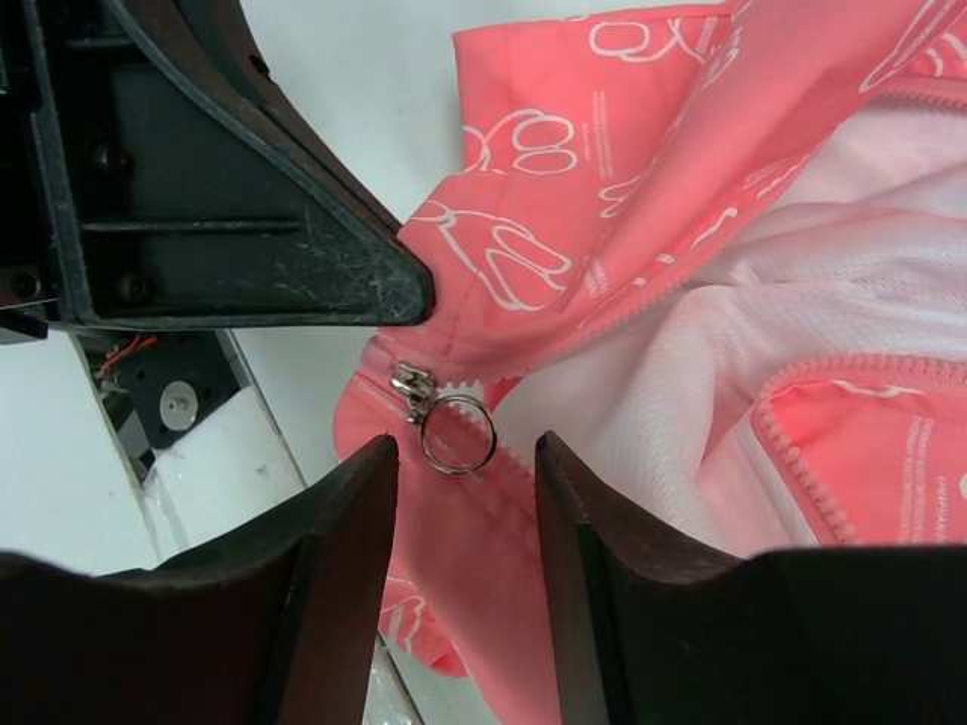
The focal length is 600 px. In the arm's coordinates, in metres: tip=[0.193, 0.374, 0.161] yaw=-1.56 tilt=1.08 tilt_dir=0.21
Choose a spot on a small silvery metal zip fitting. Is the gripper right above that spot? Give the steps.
Small silvery metal zip fitting: pixel (414, 384)
Spot straight below the gripper: (472, 444)
Error right in the picture ≈ -0.009 m
Error up in the picture ≈ 0.014 m
Picture right, in the arm's axes = (cos(yaw), sin(yaw)) = (cos(-1.56), sin(-1.56)) = (0.011, -1.000)
Picture up, in the arm's axes = (-sin(yaw), cos(yaw)) = (1.000, 0.011)
Move = error right × picture right + error up × picture up = -0.009 × (0.011, -1.000) + 0.014 × (1.000, 0.011) = (0.014, 0.009) m
New position = tip + move = (0.193, 0.374) + (0.014, 0.009) = (0.207, 0.383) m
Length of the move = √(0.014² + 0.009²) = 0.017 m
Lined up (within 0.02 m)? 0.017 < 0.02, so yes
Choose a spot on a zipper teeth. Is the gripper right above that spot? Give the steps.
Zipper teeth: pixel (827, 506)
Spot straight below the gripper: (472, 444)
Error right in the picture ≈ 0.084 m
Error up in the picture ≈ -0.018 m
Picture right, in the arm's axes = (cos(yaw), sin(yaw)) = (cos(-1.56), sin(-1.56)) = (0.011, -1.000)
Picture up, in the arm's axes = (-sin(yaw), cos(yaw)) = (1.000, 0.011)
Move = error right × picture right + error up × picture up = 0.084 × (0.011, -1.000) + (-0.018) × (1.000, 0.011) = (-0.017, -0.084) m
New position = tip + move = (0.193, 0.374) + (-0.017, -0.084) = (0.176, 0.290) m
Length of the move = √((-0.017)² + (-0.084)²) = 0.086 m
Lined up (within 0.02 m)? 0.086 ≥ 0.02, so no
